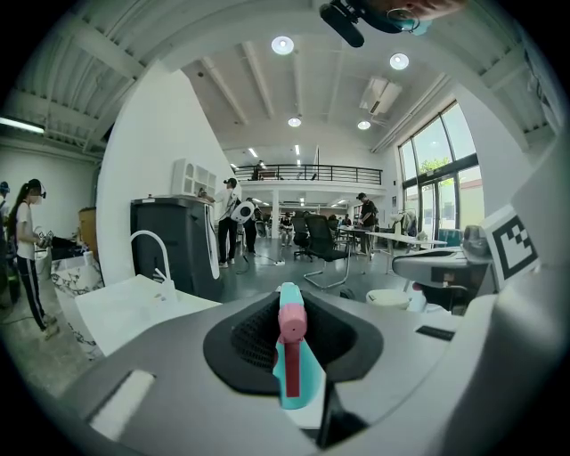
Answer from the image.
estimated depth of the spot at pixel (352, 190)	485cm.
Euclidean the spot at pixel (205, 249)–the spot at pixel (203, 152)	228cm.
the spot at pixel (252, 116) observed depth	455cm.
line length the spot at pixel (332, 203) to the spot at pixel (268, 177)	318cm.
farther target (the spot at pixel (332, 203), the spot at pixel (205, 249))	The spot at pixel (332, 203).
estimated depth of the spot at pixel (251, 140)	510cm.
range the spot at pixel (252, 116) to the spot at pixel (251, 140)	103cm.
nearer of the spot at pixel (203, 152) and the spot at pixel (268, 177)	The spot at pixel (203, 152).
